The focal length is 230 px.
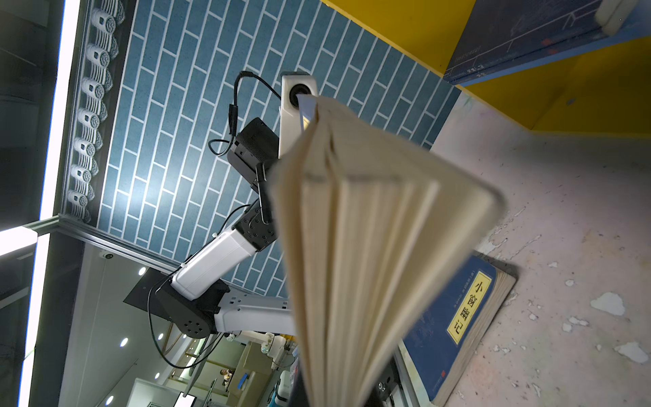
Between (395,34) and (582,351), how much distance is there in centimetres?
36.3

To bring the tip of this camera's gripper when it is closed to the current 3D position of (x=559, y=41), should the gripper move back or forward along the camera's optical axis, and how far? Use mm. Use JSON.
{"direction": "forward", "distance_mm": 64}

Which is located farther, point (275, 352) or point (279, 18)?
point (275, 352)

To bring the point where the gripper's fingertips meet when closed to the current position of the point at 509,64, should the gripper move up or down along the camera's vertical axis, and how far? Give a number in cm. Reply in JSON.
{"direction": "up", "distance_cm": 17.8}

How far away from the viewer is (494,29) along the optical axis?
0.738ft

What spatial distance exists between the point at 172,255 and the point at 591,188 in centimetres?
95.7

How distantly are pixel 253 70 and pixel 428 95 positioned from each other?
1.579ft

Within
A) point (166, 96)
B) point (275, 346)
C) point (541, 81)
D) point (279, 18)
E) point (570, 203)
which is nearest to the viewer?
point (570, 203)

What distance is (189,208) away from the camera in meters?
0.708

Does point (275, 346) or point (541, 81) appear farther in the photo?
point (275, 346)

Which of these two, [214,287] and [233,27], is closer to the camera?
[214,287]

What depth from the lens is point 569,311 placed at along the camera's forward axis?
219 mm

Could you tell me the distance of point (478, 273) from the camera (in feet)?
1.026

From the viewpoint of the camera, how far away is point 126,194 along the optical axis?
2.262 feet

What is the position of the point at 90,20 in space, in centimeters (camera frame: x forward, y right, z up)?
(56.6, -59.1, 44.4)

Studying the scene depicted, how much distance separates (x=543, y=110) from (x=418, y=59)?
19.0 centimetres

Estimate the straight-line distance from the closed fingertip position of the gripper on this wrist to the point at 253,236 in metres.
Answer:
0.254

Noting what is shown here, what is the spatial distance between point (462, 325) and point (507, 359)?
0.181ft

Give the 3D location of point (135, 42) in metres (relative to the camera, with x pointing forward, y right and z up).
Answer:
(0.582, -0.495, 0.404)

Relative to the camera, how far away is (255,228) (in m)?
0.319

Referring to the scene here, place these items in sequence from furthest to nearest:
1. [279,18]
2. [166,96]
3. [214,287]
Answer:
[166,96] > [279,18] > [214,287]

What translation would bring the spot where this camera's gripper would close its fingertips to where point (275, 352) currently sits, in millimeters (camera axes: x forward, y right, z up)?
(1171, -304, -670)

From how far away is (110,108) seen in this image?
0.623 meters

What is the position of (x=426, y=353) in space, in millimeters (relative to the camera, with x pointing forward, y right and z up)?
(346, 144, -198)

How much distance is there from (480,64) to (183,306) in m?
0.505

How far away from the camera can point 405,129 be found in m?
0.666

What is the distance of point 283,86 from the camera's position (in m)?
0.199
